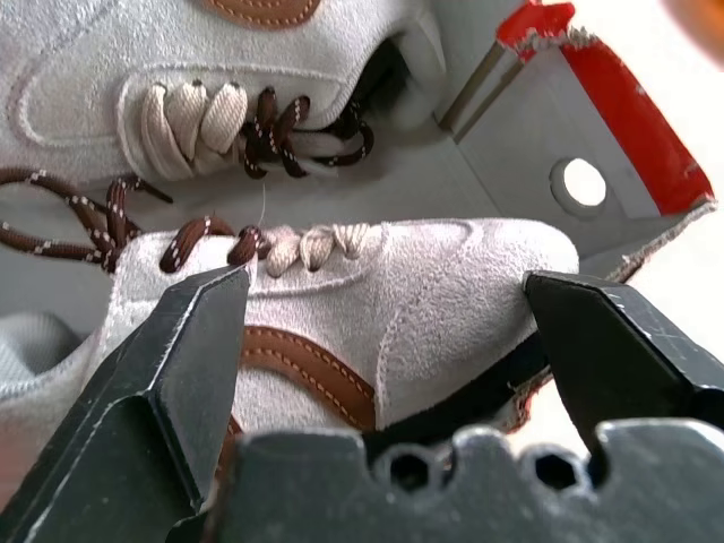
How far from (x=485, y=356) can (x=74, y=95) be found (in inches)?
4.82

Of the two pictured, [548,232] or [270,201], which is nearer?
[548,232]

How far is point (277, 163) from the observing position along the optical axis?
149 mm

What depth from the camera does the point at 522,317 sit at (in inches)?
3.92

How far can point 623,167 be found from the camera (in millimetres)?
138

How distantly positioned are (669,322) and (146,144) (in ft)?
0.432

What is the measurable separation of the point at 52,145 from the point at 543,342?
133mm

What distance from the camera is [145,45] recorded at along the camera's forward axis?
0.118 metres

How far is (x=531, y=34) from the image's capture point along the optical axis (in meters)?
0.133

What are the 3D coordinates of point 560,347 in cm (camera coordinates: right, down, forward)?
(4.1, 1.6, 9.0)

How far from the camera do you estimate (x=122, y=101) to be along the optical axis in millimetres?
120

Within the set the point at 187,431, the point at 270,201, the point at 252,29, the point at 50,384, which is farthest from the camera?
the point at 270,201

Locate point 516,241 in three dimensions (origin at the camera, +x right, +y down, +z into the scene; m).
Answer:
(0.038, -0.007, 0.106)

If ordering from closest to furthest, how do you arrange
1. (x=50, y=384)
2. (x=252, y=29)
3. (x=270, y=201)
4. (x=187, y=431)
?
(x=187, y=431), (x=50, y=384), (x=252, y=29), (x=270, y=201)

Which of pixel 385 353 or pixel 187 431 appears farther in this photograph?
pixel 385 353

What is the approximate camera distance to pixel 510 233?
0.354 ft

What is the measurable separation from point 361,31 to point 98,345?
113mm

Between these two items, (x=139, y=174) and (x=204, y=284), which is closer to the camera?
(x=204, y=284)

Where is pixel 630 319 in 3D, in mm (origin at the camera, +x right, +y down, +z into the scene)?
(43, 8, 69)

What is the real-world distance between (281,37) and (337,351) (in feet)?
0.297

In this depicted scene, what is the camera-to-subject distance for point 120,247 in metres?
0.118

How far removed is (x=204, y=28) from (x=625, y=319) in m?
0.124

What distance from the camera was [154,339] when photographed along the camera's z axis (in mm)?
66
